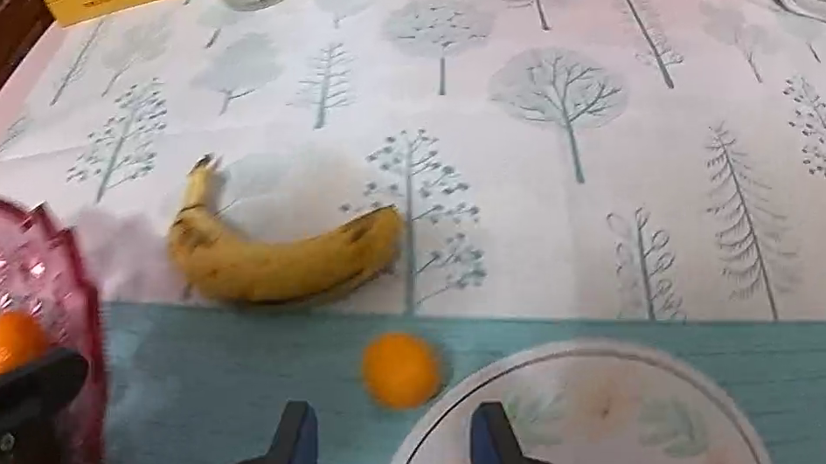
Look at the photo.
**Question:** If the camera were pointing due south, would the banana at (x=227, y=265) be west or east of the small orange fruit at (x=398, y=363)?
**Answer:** east

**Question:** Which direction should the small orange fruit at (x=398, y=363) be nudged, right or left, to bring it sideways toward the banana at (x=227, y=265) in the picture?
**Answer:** left

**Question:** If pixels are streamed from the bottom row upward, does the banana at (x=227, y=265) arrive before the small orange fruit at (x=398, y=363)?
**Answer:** no

